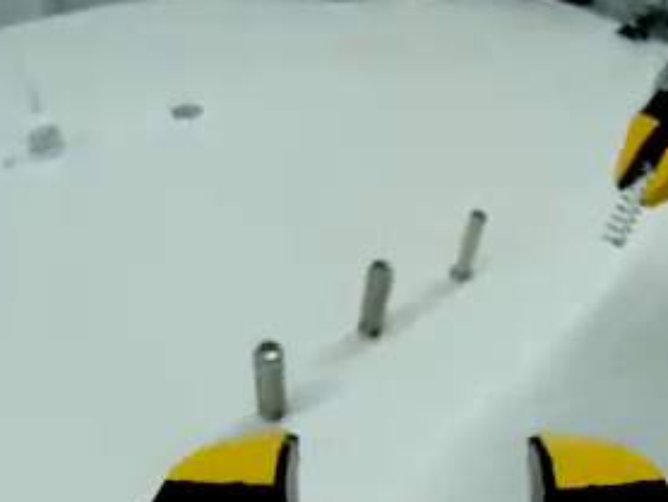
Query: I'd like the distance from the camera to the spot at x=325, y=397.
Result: about 29.4 centimeters
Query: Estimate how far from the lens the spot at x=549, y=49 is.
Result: about 96.0 centimeters
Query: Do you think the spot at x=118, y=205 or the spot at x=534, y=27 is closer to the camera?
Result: the spot at x=118, y=205
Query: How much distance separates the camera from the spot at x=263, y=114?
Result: about 56.6 centimeters
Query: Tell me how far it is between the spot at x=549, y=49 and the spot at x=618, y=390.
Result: about 88.5 centimeters
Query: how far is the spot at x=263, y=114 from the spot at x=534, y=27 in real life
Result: about 88.8 centimeters
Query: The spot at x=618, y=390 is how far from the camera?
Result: about 30.3 centimeters
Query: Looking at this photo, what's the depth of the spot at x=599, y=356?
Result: about 32.7 centimeters
